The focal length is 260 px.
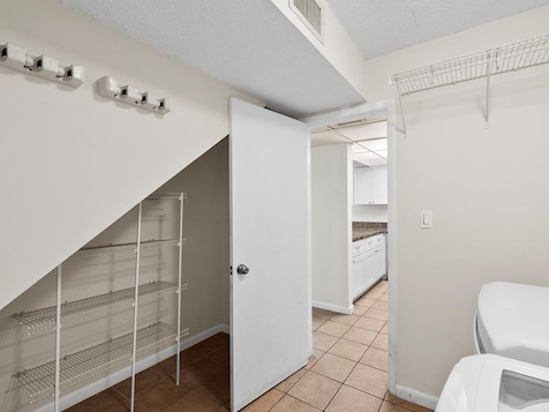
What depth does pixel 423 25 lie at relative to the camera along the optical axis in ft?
4.90

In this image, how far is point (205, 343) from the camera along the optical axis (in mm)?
2693

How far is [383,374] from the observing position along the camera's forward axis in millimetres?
1968

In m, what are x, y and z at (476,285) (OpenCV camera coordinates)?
(1.22, 0.48, 1.42)

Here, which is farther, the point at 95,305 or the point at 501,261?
the point at 95,305

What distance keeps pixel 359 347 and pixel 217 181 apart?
7.03 ft

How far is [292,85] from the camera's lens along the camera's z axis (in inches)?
67.5

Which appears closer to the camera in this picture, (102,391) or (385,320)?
(102,391)

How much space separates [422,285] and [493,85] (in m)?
1.28

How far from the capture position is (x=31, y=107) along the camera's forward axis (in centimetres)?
103

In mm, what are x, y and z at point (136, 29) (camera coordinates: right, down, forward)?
(-582, -769, 1252)

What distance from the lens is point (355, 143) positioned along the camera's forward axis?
334 centimetres

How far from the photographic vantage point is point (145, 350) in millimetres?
2319

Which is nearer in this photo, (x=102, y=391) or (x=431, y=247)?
(x=431, y=247)

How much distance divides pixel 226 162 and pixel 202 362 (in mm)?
1878

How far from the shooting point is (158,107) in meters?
1.36

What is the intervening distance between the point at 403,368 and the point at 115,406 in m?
1.94

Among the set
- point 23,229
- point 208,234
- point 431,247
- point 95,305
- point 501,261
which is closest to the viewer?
point 23,229

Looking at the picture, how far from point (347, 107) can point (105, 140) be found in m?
1.57

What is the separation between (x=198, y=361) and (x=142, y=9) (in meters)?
2.47

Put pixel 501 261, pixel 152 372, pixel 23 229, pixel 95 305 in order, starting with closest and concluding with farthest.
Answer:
pixel 23 229 < pixel 501 261 < pixel 95 305 < pixel 152 372

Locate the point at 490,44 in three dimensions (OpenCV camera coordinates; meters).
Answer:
(1.28, -0.95, 1.41)

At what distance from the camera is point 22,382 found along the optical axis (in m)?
1.69
